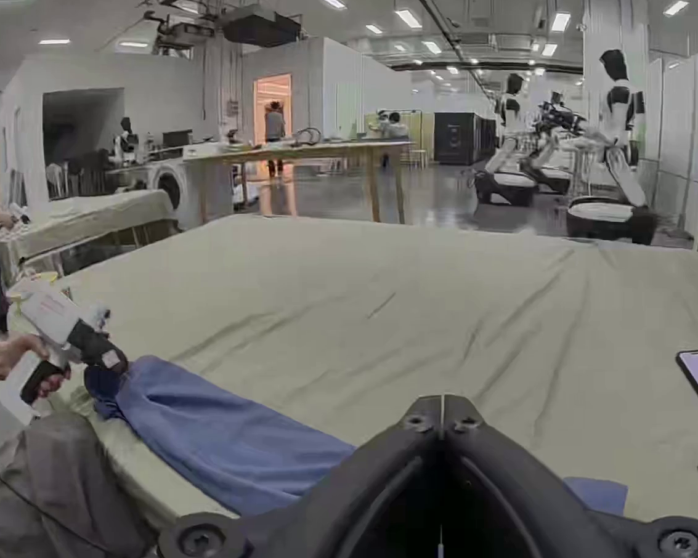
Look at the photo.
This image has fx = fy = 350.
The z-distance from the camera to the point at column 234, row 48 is 697.3 centimetres.
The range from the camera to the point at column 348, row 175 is 700.4 centimetres.
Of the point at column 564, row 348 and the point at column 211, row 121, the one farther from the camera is the point at column 211, row 121.
